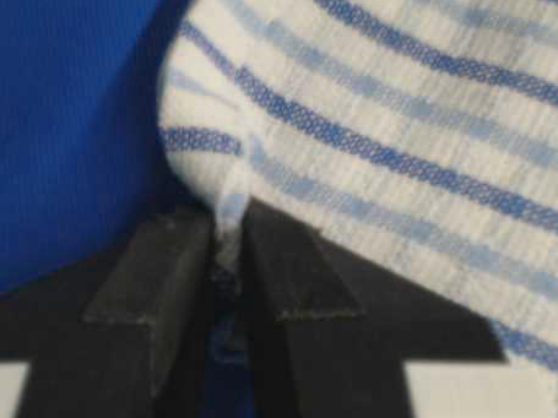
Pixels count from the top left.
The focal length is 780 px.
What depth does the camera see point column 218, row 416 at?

14.9 cm

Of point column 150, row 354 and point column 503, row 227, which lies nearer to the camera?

point column 150, row 354

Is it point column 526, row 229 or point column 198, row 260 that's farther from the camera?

point column 526, row 229

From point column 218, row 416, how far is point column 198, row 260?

4.0 cm

